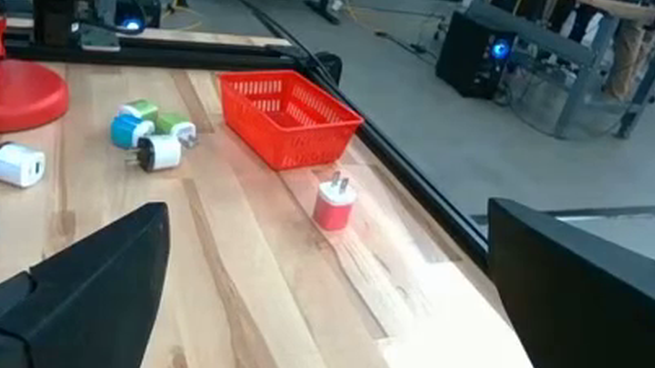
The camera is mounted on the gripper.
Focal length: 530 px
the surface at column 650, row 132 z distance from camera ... 3.7 m
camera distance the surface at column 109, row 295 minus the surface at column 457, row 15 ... -3.4 m
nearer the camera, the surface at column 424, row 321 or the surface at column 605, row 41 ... the surface at column 424, row 321
